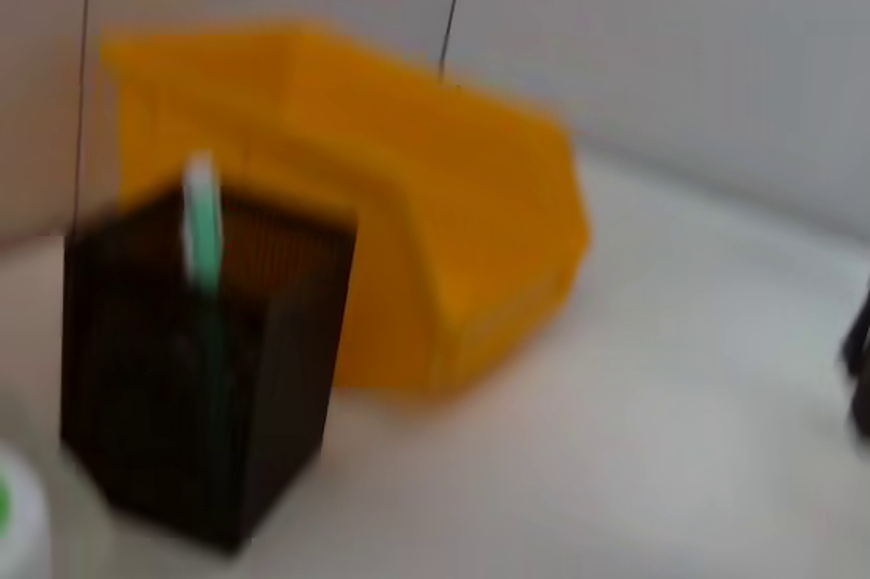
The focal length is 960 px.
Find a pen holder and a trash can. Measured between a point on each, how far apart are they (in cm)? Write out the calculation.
Pen holder: at (206, 370), depth ≈ 33.5 cm
Trash can: at (411, 228), depth ≈ 41.3 cm
Gap in the image plane ≈ 8.0 cm
Depth gap = 41.3 - 33.5 = 7.8 cm
Straight-line distance = √(gap in the image plane² + depth gap²) = √(8.0² + 7.8²) = 11.2 cm
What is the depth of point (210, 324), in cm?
32.9
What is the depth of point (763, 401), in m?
0.561
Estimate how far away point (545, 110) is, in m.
0.853
